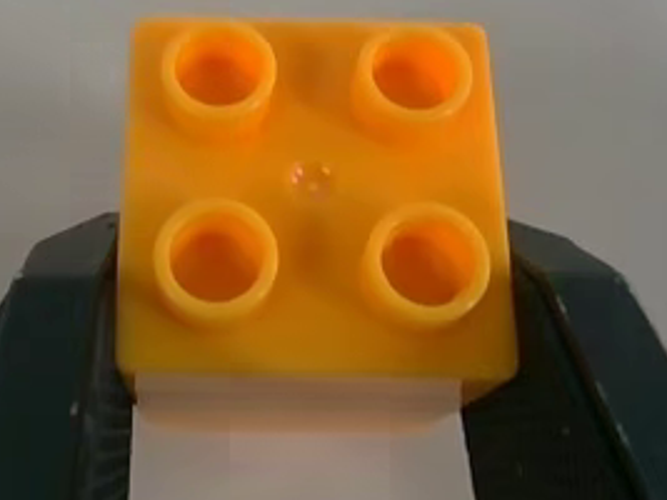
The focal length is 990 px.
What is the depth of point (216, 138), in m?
0.086
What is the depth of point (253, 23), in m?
0.091
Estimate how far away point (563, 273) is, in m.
0.079
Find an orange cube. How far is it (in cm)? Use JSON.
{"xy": [316, 218], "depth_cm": 8.4}
